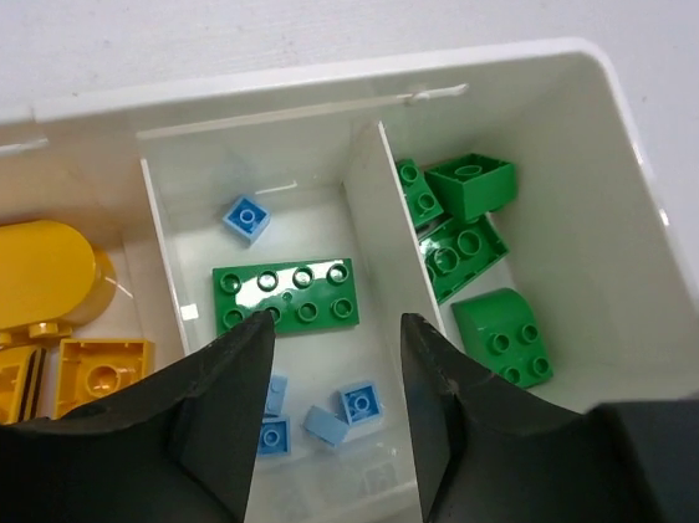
### how far the tray seen at [608, 177] from the green brick seen at [287, 296]
Give it in centimeters. Round it. Leave out the unit.
14

### Estimate, in the real 3D scene, the distance from point [309, 473] to point [20, 75]. Give it in centimeters. Round it. Leave out the unit.
23

### In terms of distance to the camera, which is greater: point [618, 229] or point [146, 450]?
point [618, 229]

### What's the range from the camera to the tray seen at [608, 177], in centimeters? Round it. Leave out the unit.
19

